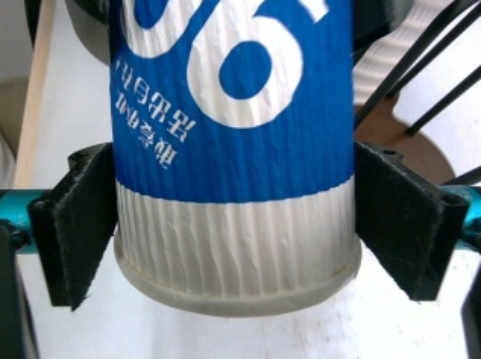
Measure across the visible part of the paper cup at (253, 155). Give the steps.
Physical size ≈ 6.2 cm
Edge pixels: (116, 160), (353, 153)
Size in pixels = √((353 - 116)² + (160 - 153)²) = 237 px
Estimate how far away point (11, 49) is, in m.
1.053
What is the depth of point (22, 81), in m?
0.357
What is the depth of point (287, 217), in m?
0.078
